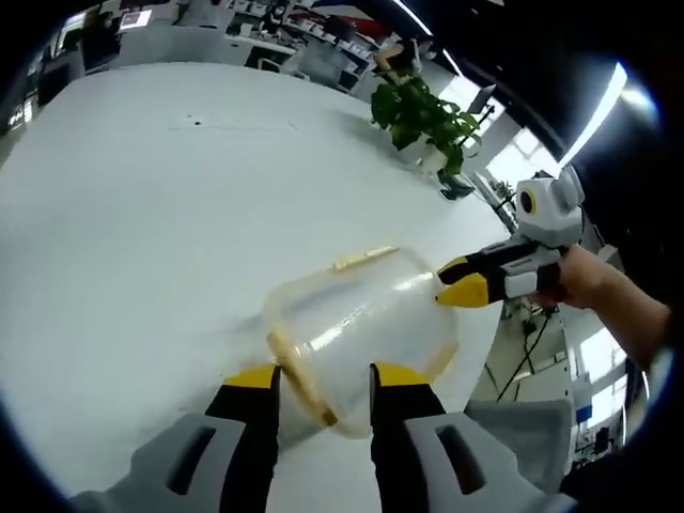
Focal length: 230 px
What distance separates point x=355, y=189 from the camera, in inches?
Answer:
15
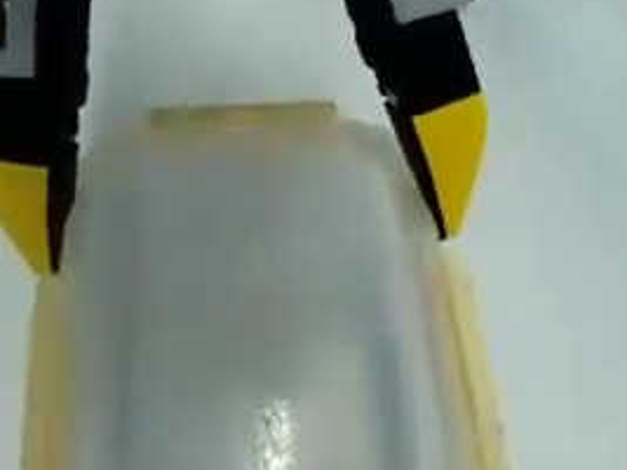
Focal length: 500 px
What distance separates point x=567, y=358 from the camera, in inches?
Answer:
8
